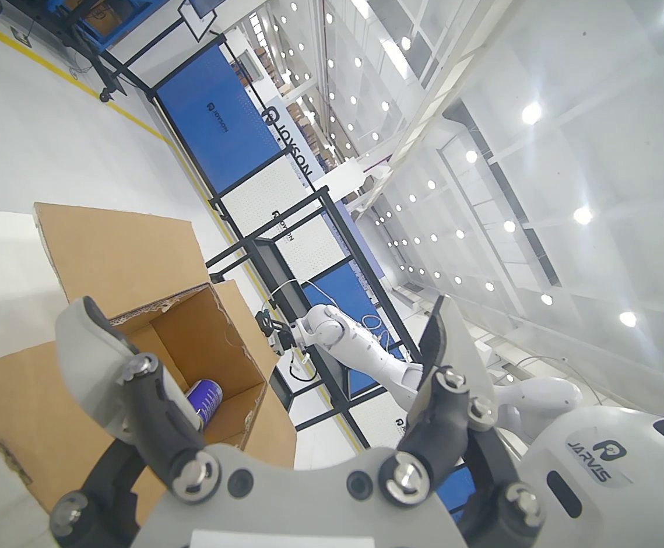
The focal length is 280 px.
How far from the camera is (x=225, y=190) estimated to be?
120.79 inches

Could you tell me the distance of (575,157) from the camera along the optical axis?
13.450 ft

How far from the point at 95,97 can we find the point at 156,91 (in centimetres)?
137.3

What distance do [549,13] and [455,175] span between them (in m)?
2.60

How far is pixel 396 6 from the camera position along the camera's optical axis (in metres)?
4.05

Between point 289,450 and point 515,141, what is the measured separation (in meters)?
5.70

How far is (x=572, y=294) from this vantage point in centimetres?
498.1

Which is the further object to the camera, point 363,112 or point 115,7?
point 363,112

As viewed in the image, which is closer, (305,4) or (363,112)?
(305,4)

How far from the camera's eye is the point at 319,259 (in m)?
3.20

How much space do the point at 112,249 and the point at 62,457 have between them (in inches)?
8.55

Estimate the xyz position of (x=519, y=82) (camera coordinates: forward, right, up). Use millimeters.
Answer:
(4218, 2723, 2774)

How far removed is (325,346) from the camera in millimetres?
752

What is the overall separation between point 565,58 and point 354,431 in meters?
5.29

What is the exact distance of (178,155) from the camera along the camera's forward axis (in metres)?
2.93

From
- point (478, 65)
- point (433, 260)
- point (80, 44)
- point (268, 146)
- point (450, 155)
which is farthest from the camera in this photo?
point (433, 260)

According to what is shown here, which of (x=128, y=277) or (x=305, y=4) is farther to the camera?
(x=305, y=4)

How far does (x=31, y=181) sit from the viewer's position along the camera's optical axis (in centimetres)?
104.6

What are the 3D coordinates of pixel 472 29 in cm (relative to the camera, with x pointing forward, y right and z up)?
(367.8, 181.2, 314.1)

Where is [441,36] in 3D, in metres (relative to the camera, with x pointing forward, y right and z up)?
(4.001, 1.534, 3.311)

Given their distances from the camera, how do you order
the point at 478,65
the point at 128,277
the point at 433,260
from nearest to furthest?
the point at 128,277
the point at 478,65
the point at 433,260

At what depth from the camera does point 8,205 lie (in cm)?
89.0

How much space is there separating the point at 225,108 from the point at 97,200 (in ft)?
7.14
